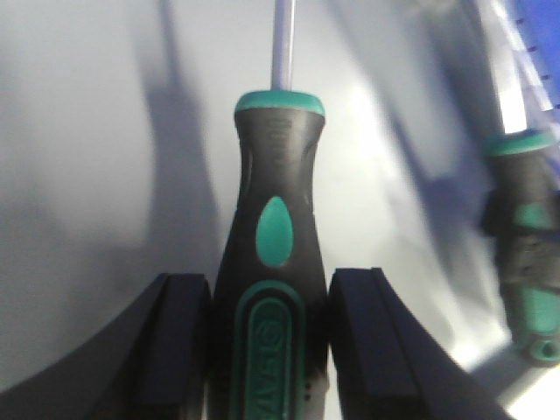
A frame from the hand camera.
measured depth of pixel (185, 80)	18.0 centimeters.
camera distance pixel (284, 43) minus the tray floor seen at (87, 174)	-2.6 centimeters.
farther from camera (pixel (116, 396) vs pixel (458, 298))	Pixel (458, 298).
